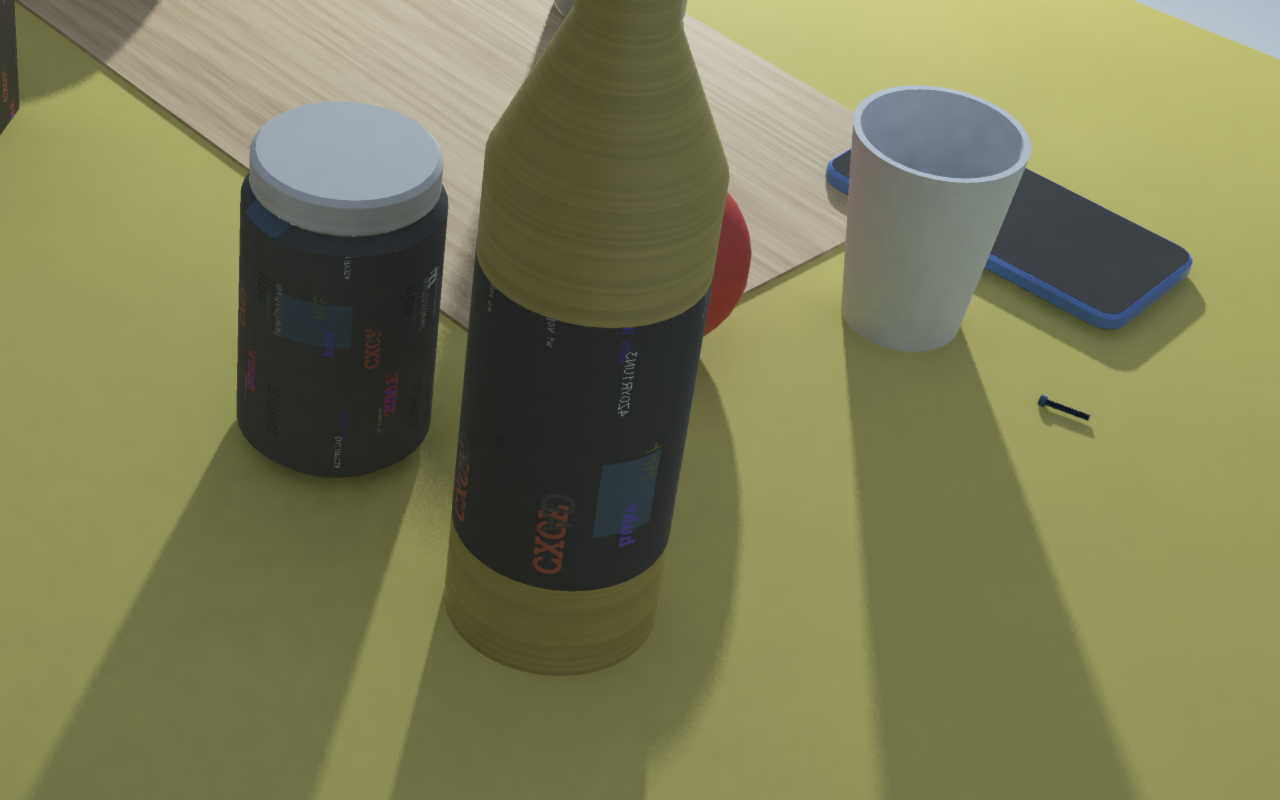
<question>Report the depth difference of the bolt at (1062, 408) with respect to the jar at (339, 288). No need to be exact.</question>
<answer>About 0.14 meters</answer>
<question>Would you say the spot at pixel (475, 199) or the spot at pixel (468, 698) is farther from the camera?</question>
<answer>The spot at pixel (475, 199)</answer>
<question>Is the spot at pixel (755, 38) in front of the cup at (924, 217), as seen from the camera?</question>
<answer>No</answer>
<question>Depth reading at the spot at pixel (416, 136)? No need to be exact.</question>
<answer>About 0.85 meters</answer>
